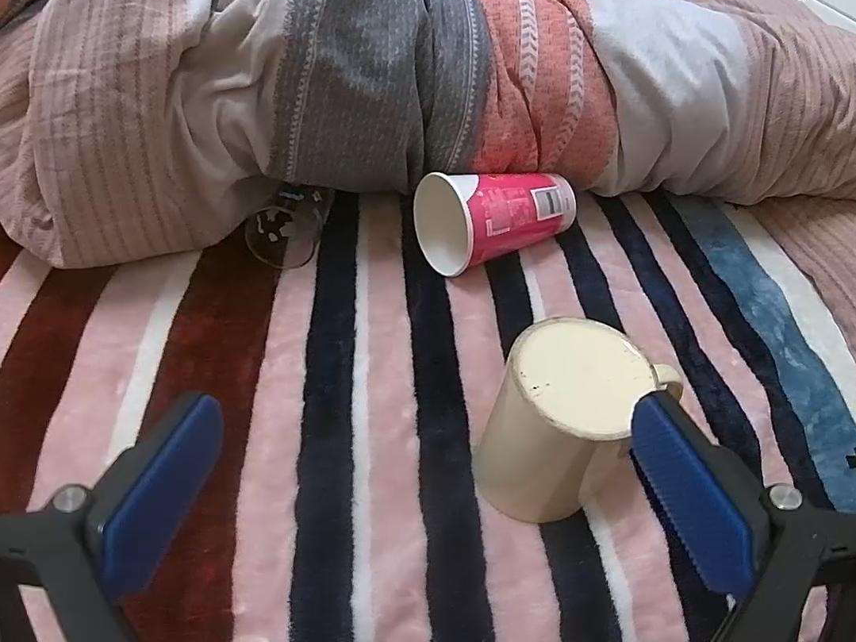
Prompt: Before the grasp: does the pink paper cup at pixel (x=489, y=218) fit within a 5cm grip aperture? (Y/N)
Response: N

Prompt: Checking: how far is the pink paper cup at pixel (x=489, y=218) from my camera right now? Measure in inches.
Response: 14.2in

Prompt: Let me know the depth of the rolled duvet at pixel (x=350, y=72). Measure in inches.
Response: 12.6in

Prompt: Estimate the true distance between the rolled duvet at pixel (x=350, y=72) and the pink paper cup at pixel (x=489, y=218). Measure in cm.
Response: 14.7cm

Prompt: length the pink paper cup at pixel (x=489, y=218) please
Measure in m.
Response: 0.138m

